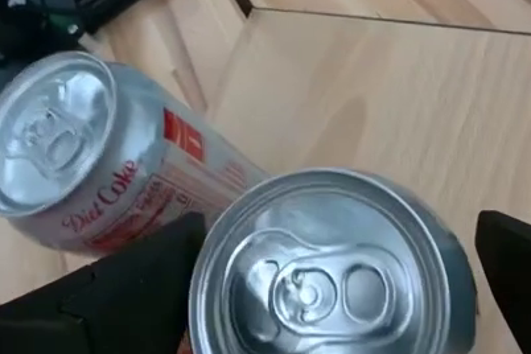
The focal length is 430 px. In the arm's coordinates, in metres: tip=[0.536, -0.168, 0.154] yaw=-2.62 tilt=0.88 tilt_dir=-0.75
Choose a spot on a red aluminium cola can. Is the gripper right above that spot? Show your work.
Red aluminium cola can: at (329, 289)
Spot straight below the gripper: (347, 225)
Gap right in the picture ≈ 0.002 m
Gap up in the picture ≈ -0.019 m
Picture right, in the arm's axes = (cos(yaw), sin(yaw)) = (cos(-2.62), sin(-2.62)) = (-0.867, -0.498)
Picture up, in the arm's axes = (-sin(yaw), cos(yaw)) = (0.498, -0.867)
Move = gap right × picture right + gap up × picture up = 0.002 × (-0.867, -0.498) + (-0.019) × (0.498, -0.867) = (-0.011, 0.015) m
Target = tip + move = (0.536, -0.168) + (-0.011, 0.015) = (0.525, -0.153) m
Distance to move = √((-0.011)² + 0.015²) = 0.019 m
Lined up (within 0.02 m)? 0.019 < 0.02, so yes
